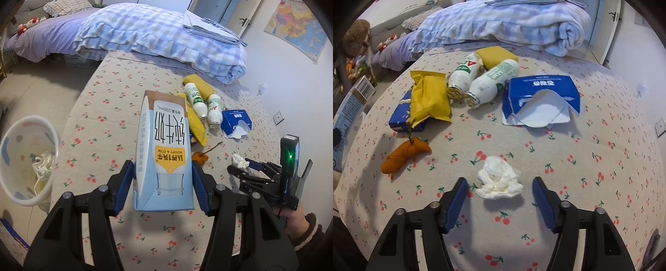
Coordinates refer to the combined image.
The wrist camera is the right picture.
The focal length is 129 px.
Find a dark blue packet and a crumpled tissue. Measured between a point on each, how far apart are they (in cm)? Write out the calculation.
Dark blue packet: at (399, 116), depth ≈ 13.7 cm
Crumpled tissue: at (499, 185), depth ≈ 10.7 cm
Offset in the image plane ≈ 16.1 cm
Depth offset = 13.7 - 10.7 = 3.0 cm
Straight-line distance = √(offset in the image plane² + depth offset²) = √(16.1² + 3.0²) = 16.4 cm
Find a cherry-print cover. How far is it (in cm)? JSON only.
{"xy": [583, 187], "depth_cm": 11.9}
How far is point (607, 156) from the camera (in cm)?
13.5
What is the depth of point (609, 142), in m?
0.146
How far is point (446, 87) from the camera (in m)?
0.167
